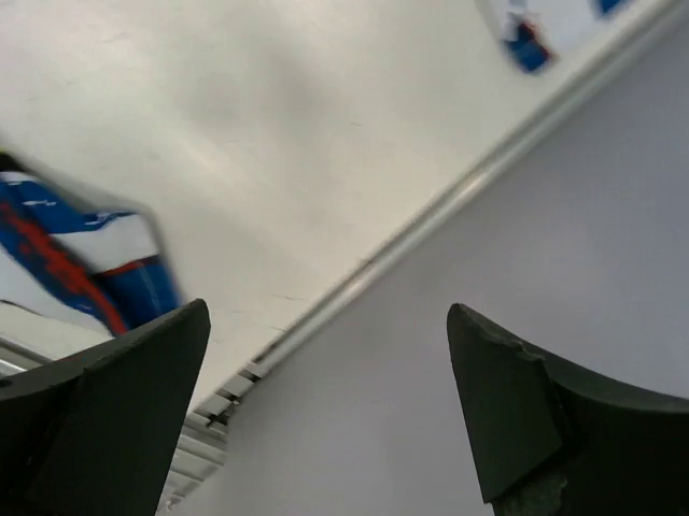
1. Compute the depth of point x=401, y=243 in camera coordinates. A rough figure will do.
~299 mm
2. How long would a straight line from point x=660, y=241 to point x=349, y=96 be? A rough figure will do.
~193 mm
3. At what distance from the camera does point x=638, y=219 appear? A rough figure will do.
~239 mm
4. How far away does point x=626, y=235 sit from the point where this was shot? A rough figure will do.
~239 mm
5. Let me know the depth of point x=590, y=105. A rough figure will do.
~268 mm
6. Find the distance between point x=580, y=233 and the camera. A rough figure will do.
~260 mm
